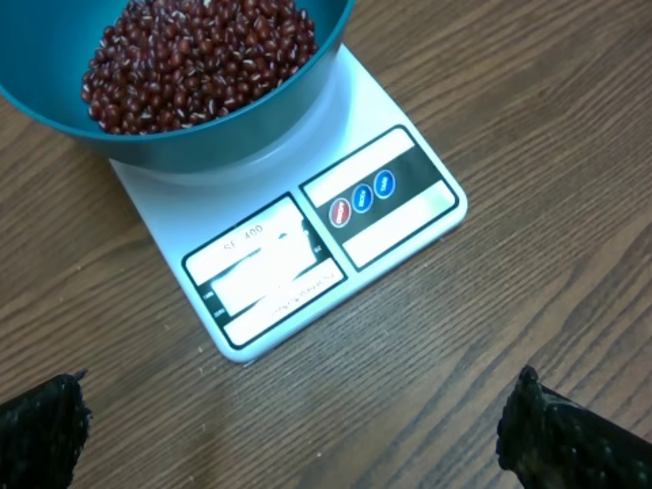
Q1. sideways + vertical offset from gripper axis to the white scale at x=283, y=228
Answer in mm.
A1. Shift 10 mm to the left and 22 mm down.

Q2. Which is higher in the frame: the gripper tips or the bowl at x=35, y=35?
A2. The bowl at x=35, y=35 is higher in the frame.

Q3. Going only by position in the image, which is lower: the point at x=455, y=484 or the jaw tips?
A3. In the image, the point at x=455, y=484 appears lower than the jaw tips.

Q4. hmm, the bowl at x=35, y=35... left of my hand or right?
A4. From what I can see, left.

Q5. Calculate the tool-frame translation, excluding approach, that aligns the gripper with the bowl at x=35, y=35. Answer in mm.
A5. The in-plane displacement from the gripper axis to the bowl at x=35, y=35 amounts to 129 mm to the left and 71 mm up.

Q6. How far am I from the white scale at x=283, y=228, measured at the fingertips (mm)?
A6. roughly 143 mm

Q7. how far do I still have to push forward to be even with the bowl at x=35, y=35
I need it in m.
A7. Looks like 0.164 m.

